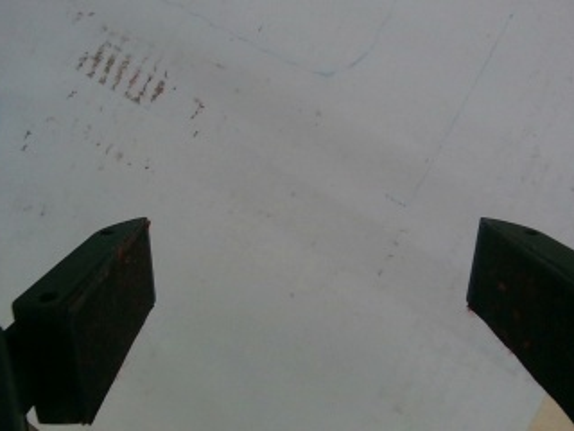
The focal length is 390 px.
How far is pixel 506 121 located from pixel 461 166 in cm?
4.5

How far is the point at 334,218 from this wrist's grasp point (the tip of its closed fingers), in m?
0.169

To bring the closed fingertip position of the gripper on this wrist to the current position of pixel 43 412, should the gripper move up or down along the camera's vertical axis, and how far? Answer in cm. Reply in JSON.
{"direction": "down", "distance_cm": 2.8}

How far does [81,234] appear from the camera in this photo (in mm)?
292

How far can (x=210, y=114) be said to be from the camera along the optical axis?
0.296 meters

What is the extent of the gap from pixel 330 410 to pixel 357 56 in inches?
9.95

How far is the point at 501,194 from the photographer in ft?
0.893

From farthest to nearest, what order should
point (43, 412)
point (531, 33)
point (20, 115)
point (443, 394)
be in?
1. point (20, 115)
2. point (531, 33)
3. point (443, 394)
4. point (43, 412)

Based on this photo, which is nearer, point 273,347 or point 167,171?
point 273,347

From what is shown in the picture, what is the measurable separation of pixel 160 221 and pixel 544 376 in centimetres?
25.8

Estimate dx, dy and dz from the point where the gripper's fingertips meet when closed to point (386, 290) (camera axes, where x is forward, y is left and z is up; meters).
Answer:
(0.158, -0.063, -0.045)

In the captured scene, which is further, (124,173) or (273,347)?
(124,173)

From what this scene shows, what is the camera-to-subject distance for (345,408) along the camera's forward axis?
0.860ft

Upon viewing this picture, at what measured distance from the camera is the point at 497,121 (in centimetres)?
27.9

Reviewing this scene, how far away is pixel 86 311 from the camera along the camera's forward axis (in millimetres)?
65

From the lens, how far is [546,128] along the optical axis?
0.276 metres

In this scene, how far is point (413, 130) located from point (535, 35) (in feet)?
0.366

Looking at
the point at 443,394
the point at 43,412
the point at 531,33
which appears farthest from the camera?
the point at 531,33

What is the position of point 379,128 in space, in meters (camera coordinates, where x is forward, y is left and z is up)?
(0.285, -0.067, 0.063)

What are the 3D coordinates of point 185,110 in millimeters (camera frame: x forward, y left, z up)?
(298, 78, 81)

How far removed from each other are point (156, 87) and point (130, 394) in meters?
0.230

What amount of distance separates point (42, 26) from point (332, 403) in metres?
0.373

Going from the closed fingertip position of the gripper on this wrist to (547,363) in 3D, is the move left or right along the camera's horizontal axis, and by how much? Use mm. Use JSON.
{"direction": "right", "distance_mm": 45}

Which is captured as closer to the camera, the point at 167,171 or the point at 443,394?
the point at 443,394

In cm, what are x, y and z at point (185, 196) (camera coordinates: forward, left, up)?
(28.9, 7.6, 1.4)

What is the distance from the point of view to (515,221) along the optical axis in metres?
0.269

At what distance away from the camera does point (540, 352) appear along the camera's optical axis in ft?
0.253
